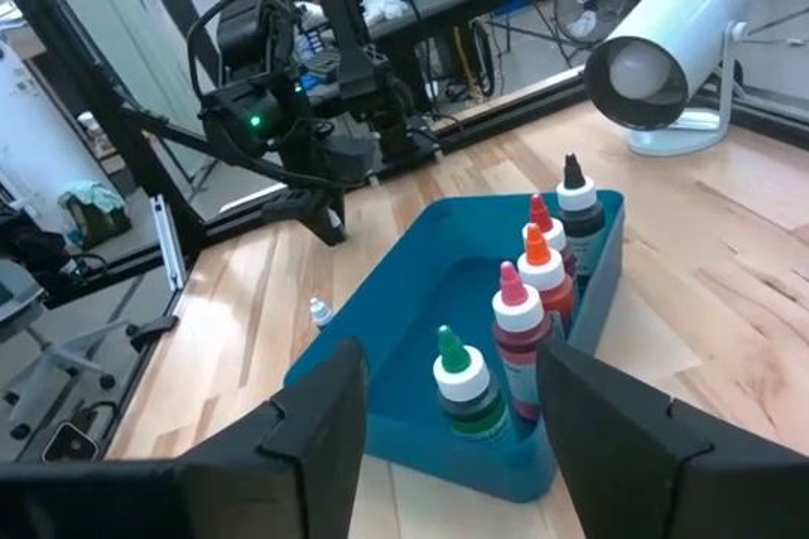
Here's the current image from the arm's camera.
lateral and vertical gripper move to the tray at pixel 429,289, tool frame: 1.1 centimetres right, 12.9 centimetres down.
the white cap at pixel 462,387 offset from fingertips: 1.7 centimetres right, 8.6 centimetres down, 11.7 centimetres forward.
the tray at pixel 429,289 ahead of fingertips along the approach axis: 34.8 centimetres.
